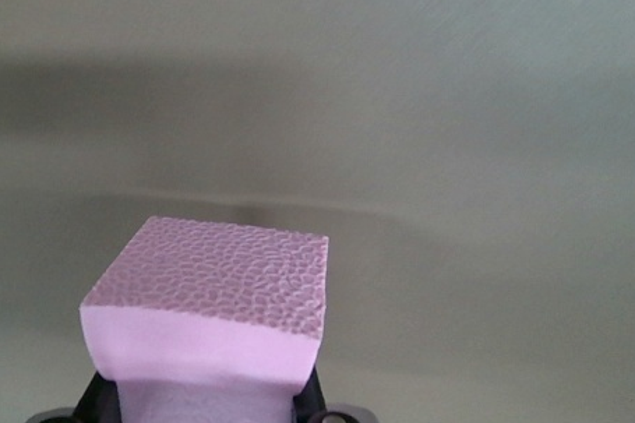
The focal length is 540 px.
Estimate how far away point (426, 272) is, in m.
0.225
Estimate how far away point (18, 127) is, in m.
0.231
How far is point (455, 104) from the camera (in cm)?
20.6
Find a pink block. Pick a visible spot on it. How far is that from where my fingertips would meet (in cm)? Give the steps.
Where the fingertips would meet: pixel (207, 377), depth ~ 16.4 cm
Pink block: pixel (204, 317), depth ~ 12.2 cm
Ahead = object depth - fingertip depth = 12.2 - 16.4 = -4.2 cm
Right of the fingertips ~ 0.2 cm
Down from the fingertips ~ -2.9 cm
Total distance = sqrt(ahead**2 + right**2 + down**2) = sqrt((-4.2)**2 + 0.2**2 + (-2.9)**2) = 5.1 cm
